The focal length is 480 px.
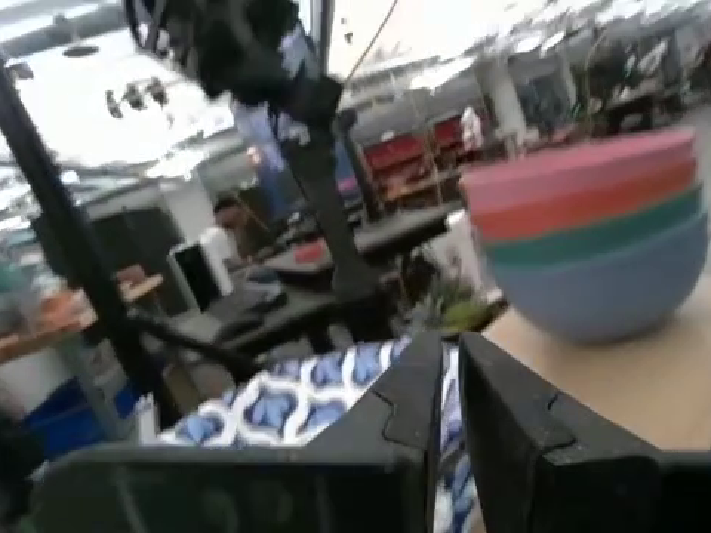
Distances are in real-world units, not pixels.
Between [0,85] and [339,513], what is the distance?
899 mm

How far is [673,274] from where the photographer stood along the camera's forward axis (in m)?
0.259

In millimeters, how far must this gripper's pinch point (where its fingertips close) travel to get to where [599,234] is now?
201

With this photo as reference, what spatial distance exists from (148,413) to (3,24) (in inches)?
136.85

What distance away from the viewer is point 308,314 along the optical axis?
3.573ft

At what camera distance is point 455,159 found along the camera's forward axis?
433.9cm

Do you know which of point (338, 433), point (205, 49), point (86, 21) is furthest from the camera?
point (86, 21)

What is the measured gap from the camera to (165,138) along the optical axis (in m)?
4.186

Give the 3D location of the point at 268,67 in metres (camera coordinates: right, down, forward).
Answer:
(-0.077, -0.180, 0.440)

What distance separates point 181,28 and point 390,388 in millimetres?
510

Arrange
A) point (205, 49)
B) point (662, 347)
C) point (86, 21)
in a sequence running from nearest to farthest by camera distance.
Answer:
1. point (662, 347)
2. point (205, 49)
3. point (86, 21)

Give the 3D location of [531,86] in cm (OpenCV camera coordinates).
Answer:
(159.7, -163.7, 417.7)

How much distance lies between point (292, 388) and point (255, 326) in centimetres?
89.0

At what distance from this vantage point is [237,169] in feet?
13.820

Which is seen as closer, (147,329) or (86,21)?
(147,329)

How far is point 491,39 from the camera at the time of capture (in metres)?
4.125

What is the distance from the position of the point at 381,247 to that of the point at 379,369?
3.906 feet

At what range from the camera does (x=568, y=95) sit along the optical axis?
415.0 centimetres

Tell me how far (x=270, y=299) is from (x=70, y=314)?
133.1cm

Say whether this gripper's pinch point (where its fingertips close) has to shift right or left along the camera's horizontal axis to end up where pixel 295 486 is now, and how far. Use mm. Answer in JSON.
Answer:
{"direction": "left", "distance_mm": 27}

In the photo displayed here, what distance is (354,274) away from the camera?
2.607 feet

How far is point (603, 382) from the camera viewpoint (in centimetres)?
26.7

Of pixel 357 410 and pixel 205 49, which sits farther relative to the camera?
pixel 205 49

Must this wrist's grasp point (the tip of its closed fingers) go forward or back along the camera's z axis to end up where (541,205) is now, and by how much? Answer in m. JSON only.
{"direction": "forward", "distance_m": 0.171}

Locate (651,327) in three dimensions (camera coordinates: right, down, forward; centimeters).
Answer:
(19.9, 4.1, 30.0)

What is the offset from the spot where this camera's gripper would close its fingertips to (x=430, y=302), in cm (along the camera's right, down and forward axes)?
(10.9, 4.4, 71.3)

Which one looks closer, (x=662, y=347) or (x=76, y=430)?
(x=662, y=347)
